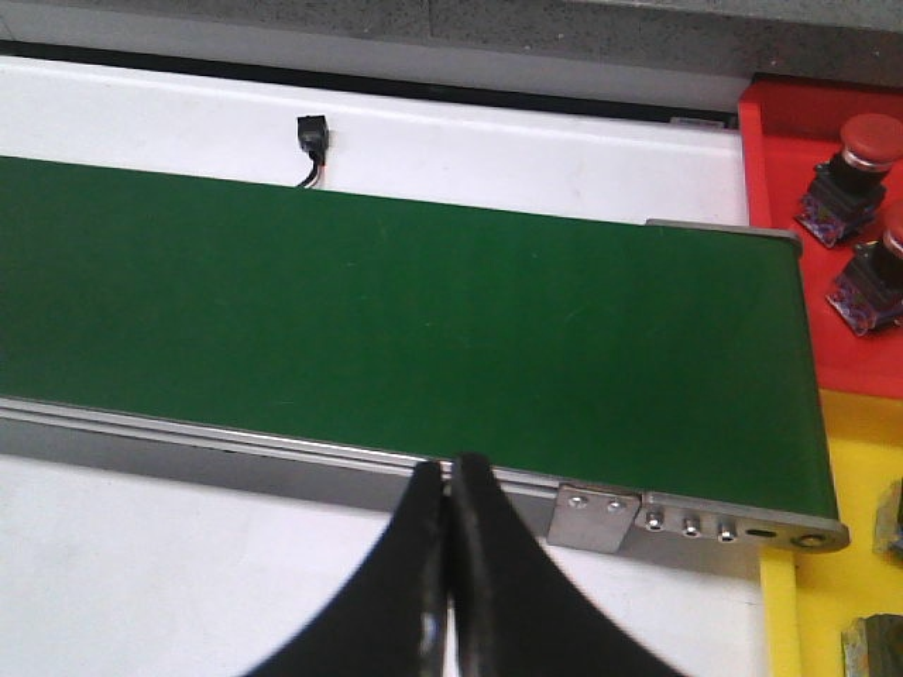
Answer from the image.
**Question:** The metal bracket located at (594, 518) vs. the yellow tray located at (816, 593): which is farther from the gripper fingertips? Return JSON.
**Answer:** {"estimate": "yellow tray"}

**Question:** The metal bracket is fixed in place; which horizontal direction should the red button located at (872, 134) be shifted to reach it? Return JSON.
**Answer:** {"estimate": "left"}

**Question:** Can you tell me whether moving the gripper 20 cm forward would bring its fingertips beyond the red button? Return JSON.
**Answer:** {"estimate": false}

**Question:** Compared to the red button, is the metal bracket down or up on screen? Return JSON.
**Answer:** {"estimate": "down"}

